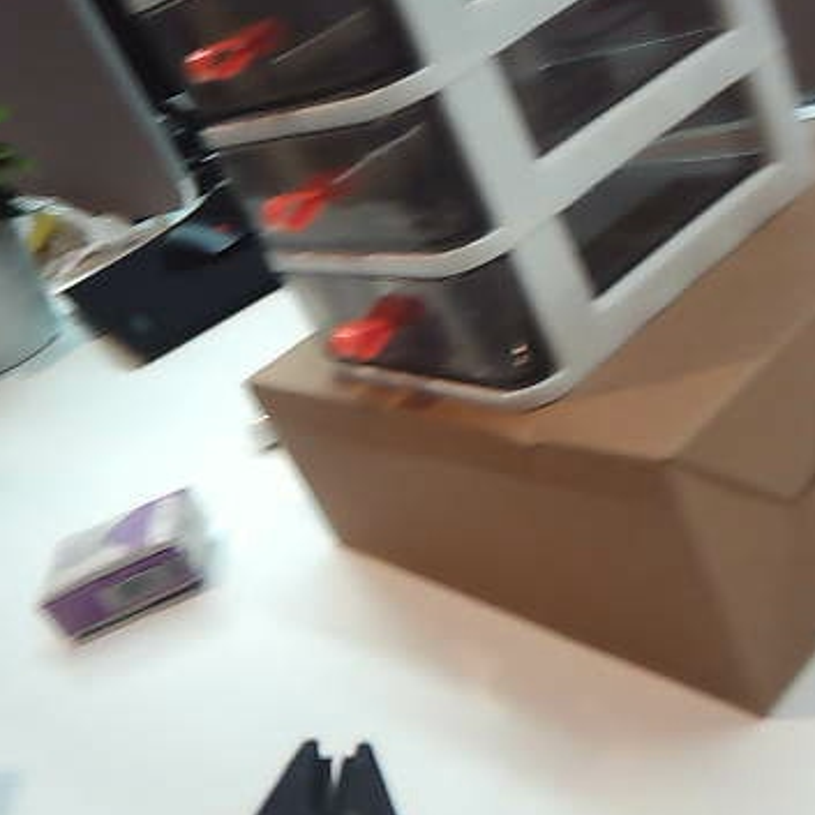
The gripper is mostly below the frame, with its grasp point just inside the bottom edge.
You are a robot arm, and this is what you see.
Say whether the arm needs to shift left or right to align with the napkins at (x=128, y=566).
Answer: Left.
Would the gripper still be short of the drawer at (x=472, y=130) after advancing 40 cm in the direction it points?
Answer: No.
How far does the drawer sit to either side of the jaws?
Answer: Right: 1.4 cm.
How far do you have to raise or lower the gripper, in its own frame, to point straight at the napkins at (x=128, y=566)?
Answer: Down: 25.1 cm.
